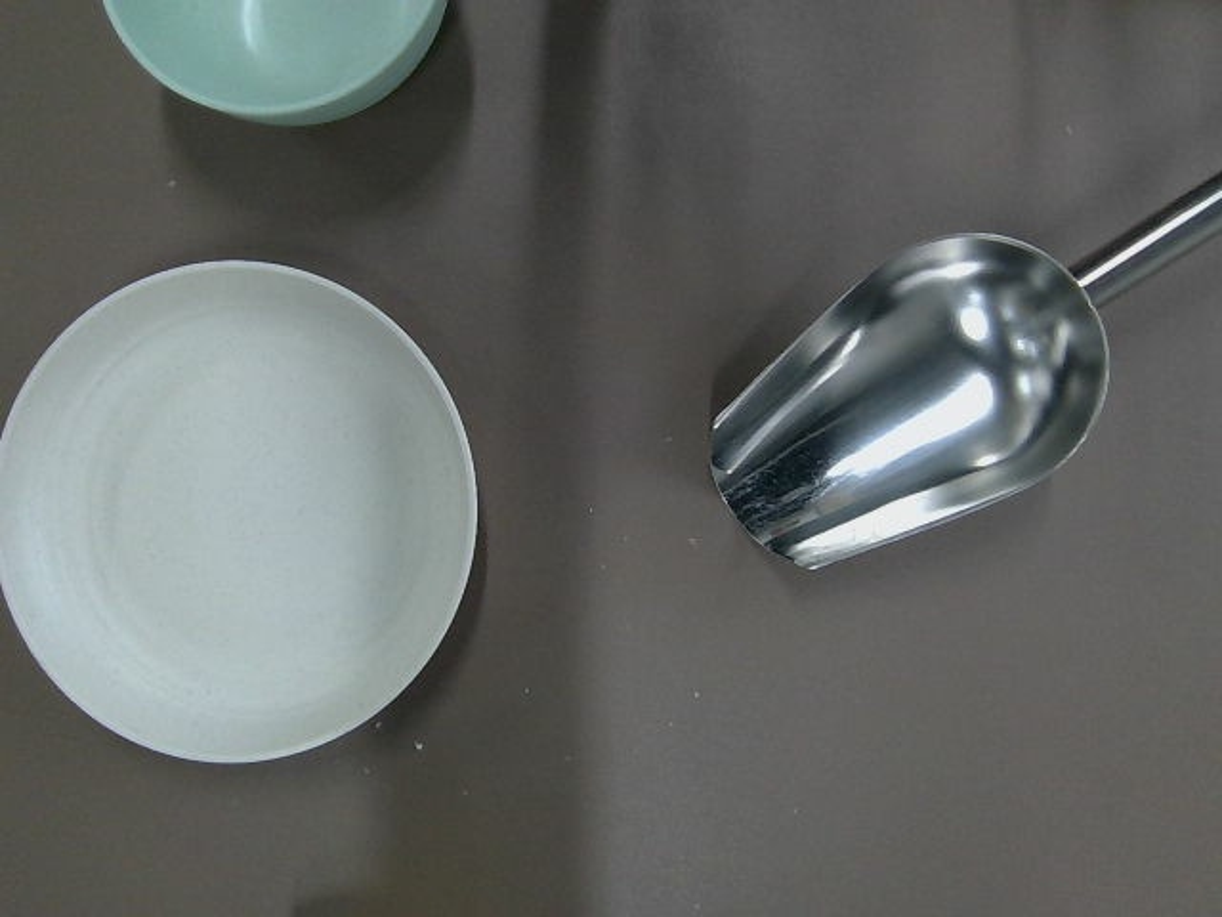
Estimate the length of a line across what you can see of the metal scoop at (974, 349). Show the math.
Physical size ≈ 9.5 cm
Edges: (934, 241), (1027, 488)
Apparent size = √((1027 - 934)² + (488 - 241)²) = 264 px
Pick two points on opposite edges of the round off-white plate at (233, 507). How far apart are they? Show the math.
Physical size ≈ 20.1 cm
Edges: (238, 262), (238, 763)
Apparent size = 763 - 262 = 501 px
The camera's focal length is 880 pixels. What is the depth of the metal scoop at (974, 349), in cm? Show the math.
Distance = focal length · physical size / apparent size = 880 · 9.5 / 264 = 31.7 cm
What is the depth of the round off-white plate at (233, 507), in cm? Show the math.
Distance = focal length · physical size / apparent size = 880 · 20.1 / 501 = 35.3 cm
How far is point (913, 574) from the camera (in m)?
0.35
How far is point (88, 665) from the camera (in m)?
0.36
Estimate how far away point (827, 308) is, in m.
0.36
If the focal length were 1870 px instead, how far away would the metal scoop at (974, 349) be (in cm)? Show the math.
Distance = focal length · physical size / apparent size = 1870 · 9.5 / 264 = 67.3 cm
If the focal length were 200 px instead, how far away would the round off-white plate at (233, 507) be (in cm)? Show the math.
Distance = focal length · physical size / apparent size = 200 · 20.1 / 501 = 8.0 cm
